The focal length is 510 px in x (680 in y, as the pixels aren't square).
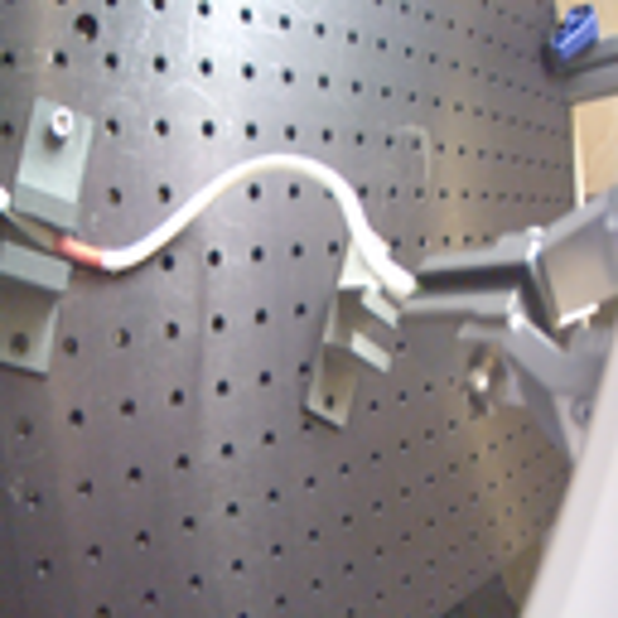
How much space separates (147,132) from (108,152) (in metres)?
0.020

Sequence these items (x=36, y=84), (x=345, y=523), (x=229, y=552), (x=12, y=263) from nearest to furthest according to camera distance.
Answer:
(x=12, y=263), (x=36, y=84), (x=229, y=552), (x=345, y=523)

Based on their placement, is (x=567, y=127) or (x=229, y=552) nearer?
(x=229, y=552)

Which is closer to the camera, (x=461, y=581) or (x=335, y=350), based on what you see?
(x=335, y=350)

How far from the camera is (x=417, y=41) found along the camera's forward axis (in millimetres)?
329

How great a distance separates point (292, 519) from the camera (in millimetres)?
277

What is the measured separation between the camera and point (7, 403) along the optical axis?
19.3cm

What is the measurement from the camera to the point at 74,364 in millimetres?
210

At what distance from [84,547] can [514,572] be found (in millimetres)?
1043

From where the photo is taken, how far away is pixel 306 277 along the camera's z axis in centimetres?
28.0

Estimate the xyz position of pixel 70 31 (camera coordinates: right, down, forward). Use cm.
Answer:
(-11.3, -9.8, 20.3)

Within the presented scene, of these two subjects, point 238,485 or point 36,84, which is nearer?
point 36,84

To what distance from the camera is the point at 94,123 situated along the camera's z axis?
21.1cm

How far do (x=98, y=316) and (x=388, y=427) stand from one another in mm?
184

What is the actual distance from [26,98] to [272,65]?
131 millimetres

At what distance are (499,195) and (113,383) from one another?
1.009ft

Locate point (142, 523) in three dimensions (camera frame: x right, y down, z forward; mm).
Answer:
(-83, 77, 229)

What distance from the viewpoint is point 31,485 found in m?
0.198

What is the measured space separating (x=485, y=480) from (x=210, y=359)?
242 mm

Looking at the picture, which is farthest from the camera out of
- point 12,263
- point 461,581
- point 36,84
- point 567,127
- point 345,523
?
point 567,127

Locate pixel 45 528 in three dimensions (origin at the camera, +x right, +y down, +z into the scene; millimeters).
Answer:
(-122, 74, 202)

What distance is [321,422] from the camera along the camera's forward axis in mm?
288

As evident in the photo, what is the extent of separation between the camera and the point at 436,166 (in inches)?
13.37
